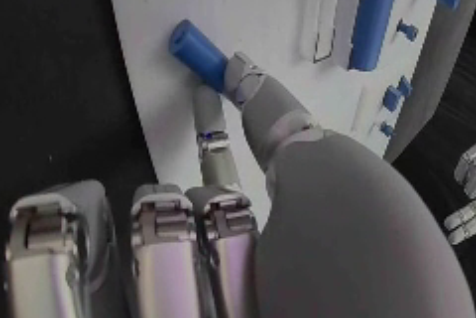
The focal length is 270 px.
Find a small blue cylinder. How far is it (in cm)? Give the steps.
Position in the image: (197, 52)
Opposite edges: (172, 29), (225, 83)
Size in the image = √((225 − 172)² + (83 − 29)²) = 76 px
True size ≈ 3.2 cm
Distance from the camera = focal length × true size / size in the image = 270 × 3.2 / 76 = 11.4 cm
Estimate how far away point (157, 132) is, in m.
0.133
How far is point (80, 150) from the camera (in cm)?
10.7
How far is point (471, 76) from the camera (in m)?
1.623
